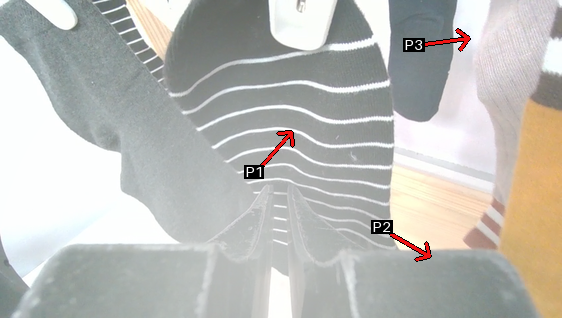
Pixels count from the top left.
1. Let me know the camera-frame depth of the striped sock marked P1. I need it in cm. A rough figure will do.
~13 centimetres
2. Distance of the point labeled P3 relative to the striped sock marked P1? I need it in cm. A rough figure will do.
~41 centimetres
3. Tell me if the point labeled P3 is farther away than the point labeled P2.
Yes
